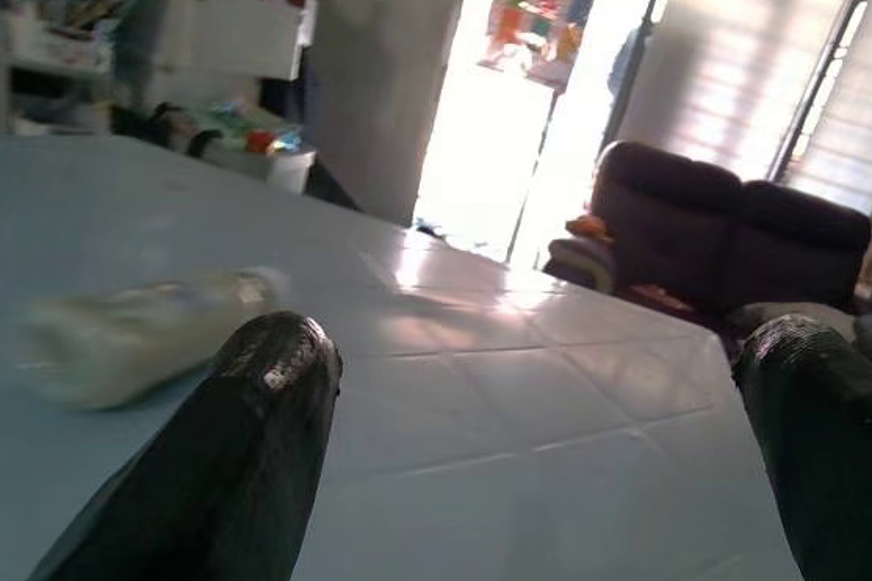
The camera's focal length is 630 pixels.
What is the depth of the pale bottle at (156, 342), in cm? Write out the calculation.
Physical size ~ 4.3 cm
Edges: (147, 284), (163, 383)
Apparent size = sqrt((163 - 147)**2 + (383 - 284)**2) = 100 px
Distance = focal length * physical size / apparent size = 630 * 4.3 / 100 = 27.1 cm
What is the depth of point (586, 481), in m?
0.306
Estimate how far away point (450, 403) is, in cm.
34.6
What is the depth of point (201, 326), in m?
0.285
